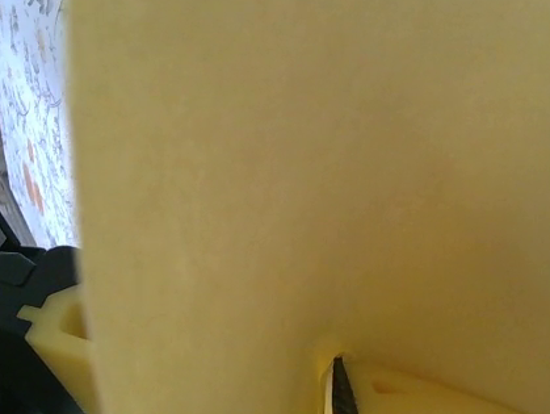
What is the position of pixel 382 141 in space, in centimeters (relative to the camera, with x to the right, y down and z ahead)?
(1.6, -1.0, 7.5)

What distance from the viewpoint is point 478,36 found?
0.204ft

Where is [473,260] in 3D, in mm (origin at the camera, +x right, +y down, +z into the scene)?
(28, 7, 70)

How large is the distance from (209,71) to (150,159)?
1.6 cm

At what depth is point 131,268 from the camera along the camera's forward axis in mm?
77

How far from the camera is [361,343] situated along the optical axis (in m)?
0.085

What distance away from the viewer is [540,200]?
0.060 metres

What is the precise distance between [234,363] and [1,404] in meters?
0.097

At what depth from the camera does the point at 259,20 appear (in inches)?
3.01

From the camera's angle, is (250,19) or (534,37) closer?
(534,37)

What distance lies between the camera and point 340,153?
7.8cm

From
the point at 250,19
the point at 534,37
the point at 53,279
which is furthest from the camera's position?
the point at 53,279

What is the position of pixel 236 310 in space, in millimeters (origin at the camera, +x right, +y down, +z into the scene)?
(-6, 16, 79)

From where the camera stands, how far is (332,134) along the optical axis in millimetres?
77

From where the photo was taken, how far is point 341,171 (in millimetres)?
79

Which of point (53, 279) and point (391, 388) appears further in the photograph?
point (53, 279)

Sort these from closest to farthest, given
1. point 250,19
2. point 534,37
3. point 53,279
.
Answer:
point 534,37 → point 250,19 → point 53,279

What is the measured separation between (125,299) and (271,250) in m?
0.023

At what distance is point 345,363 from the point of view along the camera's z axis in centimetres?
8.7

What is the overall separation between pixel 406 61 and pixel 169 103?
0.119ft
